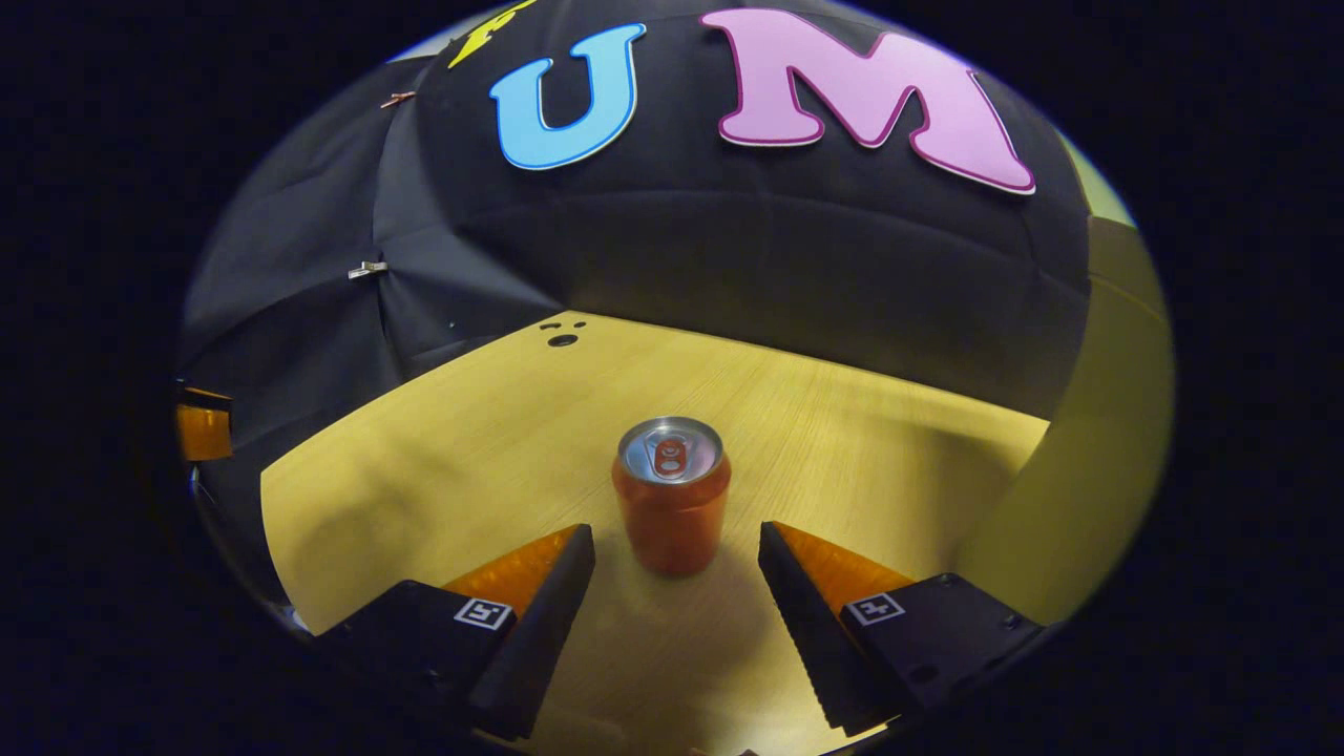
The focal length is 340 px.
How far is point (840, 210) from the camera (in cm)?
29.4
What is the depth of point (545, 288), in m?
0.659
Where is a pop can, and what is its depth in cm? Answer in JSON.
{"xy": [669, 470], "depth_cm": 15.4}
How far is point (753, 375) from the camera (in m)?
0.461
